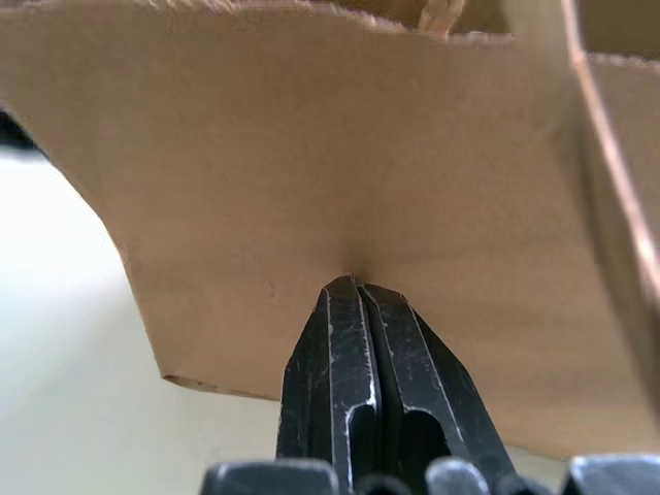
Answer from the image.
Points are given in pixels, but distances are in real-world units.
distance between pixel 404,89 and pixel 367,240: 3.5 cm.
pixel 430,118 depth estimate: 7.0 cm.
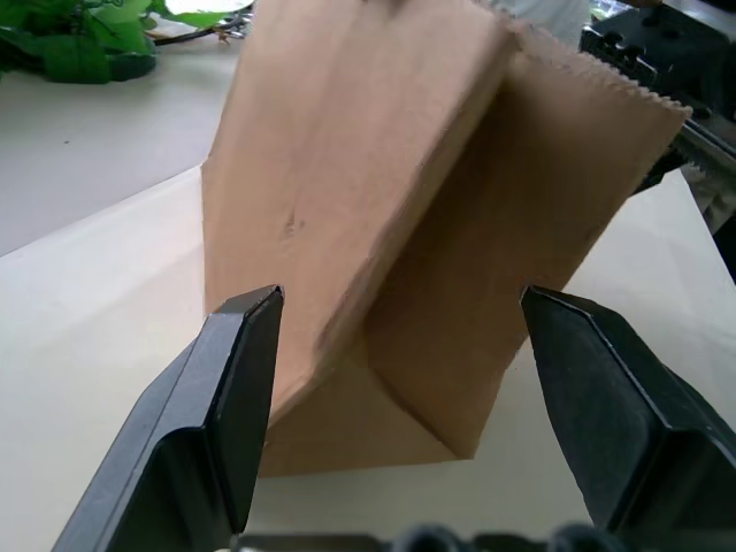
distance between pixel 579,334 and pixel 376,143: 5.6 cm.
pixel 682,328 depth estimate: 28.3 cm.
